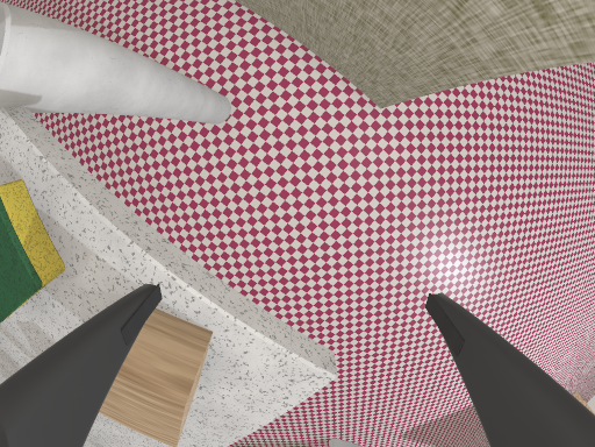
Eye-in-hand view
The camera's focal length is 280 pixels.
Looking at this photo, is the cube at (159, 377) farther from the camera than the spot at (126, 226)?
no
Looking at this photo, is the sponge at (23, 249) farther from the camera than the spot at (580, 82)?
no
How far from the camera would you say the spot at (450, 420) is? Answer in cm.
123.1
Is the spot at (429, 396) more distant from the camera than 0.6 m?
yes
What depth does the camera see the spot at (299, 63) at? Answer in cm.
70.5
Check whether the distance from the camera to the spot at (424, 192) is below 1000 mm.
yes
